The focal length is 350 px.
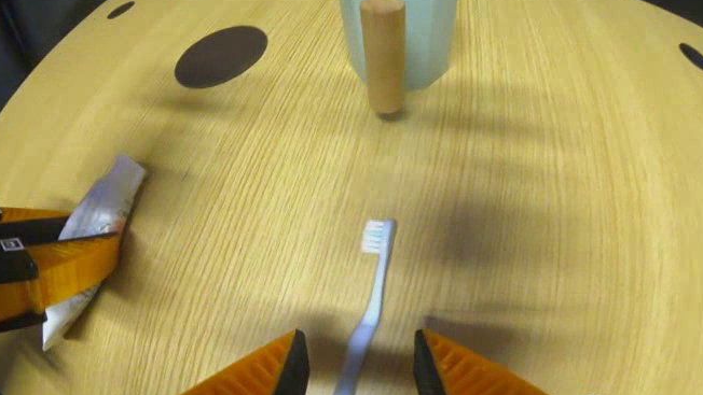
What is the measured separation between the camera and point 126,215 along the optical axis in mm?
196

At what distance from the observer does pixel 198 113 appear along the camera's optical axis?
237 millimetres

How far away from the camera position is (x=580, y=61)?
22.8 centimetres

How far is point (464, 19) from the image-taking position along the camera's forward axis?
0.859ft

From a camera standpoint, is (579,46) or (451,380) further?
(579,46)

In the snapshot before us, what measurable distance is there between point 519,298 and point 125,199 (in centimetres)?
24.8

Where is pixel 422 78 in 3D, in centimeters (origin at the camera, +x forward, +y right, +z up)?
(21.8, 4.8, 9.2)

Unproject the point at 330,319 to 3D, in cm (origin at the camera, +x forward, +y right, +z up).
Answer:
(16.5, -1.1, -7.0)

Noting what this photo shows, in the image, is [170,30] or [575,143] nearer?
[575,143]

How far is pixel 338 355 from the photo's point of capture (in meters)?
0.156

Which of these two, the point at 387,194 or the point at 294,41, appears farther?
the point at 294,41

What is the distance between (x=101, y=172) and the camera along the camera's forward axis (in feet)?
0.738

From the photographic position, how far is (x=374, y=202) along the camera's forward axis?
19.1 centimetres

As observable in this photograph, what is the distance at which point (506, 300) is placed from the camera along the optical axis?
0.159 m

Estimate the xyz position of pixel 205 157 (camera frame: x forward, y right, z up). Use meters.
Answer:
(0.217, -0.099, 0.030)

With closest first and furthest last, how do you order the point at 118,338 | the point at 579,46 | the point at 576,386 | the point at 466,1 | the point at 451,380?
1. the point at 451,380
2. the point at 576,386
3. the point at 118,338
4. the point at 579,46
5. the point at 466,1

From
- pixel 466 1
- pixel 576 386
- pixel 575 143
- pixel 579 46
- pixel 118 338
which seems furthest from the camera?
pixel 466 1

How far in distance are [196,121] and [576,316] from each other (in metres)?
0.288

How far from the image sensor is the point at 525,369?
0.460 ft

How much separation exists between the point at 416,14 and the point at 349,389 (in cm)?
23.1

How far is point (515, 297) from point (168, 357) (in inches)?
7.76

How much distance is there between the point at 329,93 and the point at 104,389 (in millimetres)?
285

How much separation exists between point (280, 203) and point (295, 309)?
0.225ft
